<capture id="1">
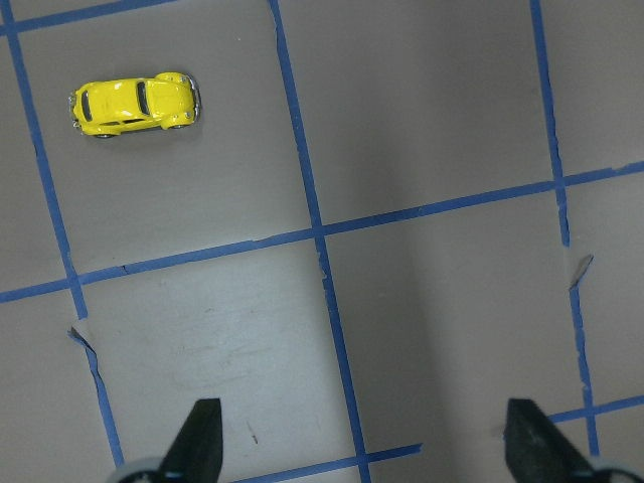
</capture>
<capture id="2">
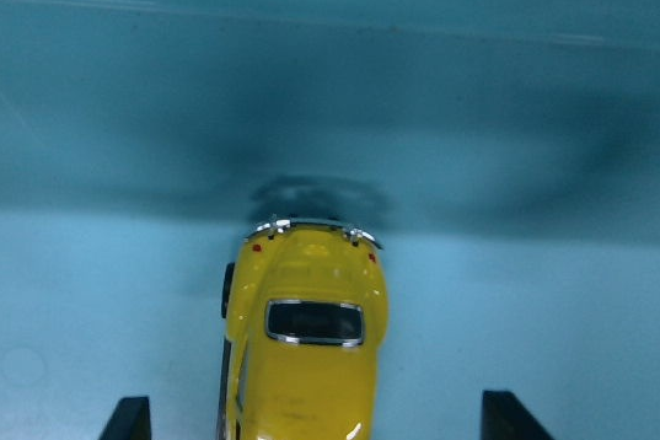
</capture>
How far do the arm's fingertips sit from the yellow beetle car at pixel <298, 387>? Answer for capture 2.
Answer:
26 millimeters
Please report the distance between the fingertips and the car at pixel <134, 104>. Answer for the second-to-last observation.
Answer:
356 millimeters
